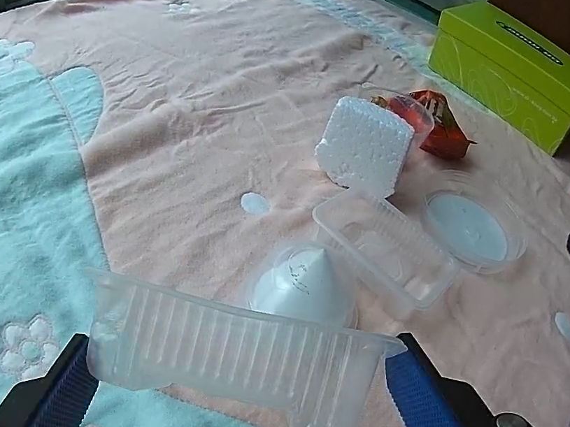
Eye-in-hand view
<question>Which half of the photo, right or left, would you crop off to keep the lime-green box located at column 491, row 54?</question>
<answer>left</answer>
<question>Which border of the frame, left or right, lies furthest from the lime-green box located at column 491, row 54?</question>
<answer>left</answer>
